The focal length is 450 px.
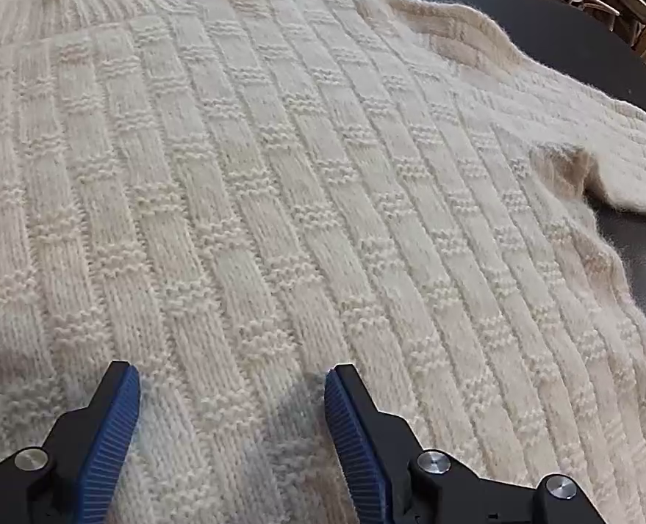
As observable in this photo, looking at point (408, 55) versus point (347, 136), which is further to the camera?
point (408, 55)

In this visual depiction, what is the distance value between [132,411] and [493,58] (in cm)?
28.7

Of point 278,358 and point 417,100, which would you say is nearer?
point 278,358

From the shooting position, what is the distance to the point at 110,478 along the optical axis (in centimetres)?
8.3

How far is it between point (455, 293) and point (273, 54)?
137 millimetres

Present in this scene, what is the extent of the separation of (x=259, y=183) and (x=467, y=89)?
0.148 meters

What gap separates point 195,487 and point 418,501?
0.060 m

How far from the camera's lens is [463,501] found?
0.238 feet

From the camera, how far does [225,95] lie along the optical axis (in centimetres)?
17.7

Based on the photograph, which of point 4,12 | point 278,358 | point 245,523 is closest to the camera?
point 245,523

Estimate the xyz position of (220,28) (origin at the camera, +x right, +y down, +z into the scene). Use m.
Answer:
(-0.047, -0.118, 0.201)

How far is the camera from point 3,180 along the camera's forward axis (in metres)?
0.128

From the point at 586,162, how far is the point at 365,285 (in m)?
0.167

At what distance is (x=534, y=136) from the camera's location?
232 millimetres

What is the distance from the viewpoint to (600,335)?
175 mm

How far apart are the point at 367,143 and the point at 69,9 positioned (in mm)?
165

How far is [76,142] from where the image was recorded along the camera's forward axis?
0.145 metres

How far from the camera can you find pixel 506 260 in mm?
178

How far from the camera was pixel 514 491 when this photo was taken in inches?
3.13

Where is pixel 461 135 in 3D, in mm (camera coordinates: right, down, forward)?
(70, -61, 210)

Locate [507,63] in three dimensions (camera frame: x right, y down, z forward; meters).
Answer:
(0.133, -0.132, 0.270)

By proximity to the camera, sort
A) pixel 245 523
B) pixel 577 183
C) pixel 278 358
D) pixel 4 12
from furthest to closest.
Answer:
pixel 577 183 > pixel 4 12 > pixel 278 358 > pixel 245 523

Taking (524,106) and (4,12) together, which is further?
(524,106)
